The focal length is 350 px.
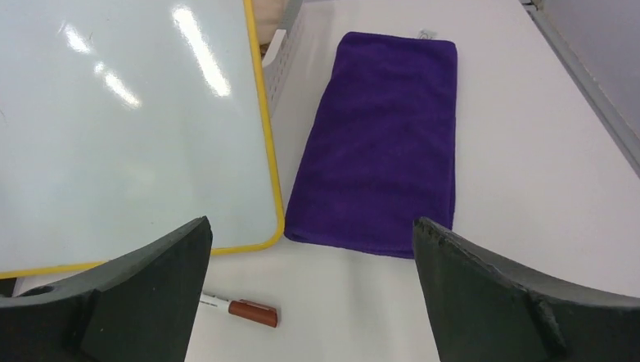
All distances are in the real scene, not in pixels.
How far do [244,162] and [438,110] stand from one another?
0.761 feet

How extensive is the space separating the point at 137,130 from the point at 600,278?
389 millimetres

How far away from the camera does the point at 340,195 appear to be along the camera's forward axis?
0.335 metres

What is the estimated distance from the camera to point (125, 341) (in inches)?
3.22

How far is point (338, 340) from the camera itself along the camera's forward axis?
0.279 meters

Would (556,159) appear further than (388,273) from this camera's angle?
Yes

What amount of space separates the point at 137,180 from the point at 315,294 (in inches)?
6.72

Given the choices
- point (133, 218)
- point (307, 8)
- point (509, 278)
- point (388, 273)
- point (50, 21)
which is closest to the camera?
point (509, 278)

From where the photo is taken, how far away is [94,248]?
0.290 meters

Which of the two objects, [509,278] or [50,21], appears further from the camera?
[50,21]

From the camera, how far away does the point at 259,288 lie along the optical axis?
0.305 meters

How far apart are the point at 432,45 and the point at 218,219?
0.338 meters

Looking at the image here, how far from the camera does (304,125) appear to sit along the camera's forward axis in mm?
406

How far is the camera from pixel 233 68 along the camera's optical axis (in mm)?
247

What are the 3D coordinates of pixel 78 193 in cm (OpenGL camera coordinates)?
(-19.0, -1.0, -27.3)

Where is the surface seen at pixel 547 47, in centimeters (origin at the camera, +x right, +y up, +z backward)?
(29.4, 17.2, -46.0)

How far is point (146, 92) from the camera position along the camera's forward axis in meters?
0.250

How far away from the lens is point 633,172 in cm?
35.1

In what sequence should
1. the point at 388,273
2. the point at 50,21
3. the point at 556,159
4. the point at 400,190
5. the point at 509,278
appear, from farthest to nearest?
the point at 556,159 > the point at 400,190 > the point at 388,273 > the point at 50,21 > the point at 509,278

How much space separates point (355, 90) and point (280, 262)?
0.701 feet

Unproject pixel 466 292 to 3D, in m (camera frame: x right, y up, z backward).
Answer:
(0.040, -0.030, -0.095)

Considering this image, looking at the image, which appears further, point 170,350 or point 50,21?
point 50,21

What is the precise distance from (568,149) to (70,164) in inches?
18.14
